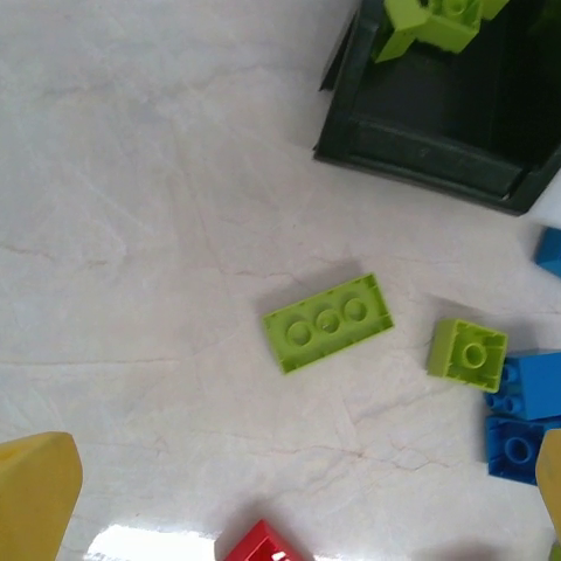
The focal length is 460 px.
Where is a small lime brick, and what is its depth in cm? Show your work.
Location: (468, 353)
Opposite edges: (431, 342), (503, 364)
Size in pixels = √((503 - 431)² + (364 - 342)²) = 75 px
Physical size ≈ 3.8 cm
Distance from the camera = focal length · physical size / size in pixels = 460 · 3.8 / 75 = 23.3 cm
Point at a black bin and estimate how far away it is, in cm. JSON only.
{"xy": [440, 152], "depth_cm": 22.3}
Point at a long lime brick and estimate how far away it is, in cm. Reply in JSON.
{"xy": [326, 323], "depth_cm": 23.9}
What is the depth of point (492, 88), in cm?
28.4
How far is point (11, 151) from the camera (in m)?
0.223
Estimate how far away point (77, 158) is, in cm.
22.9
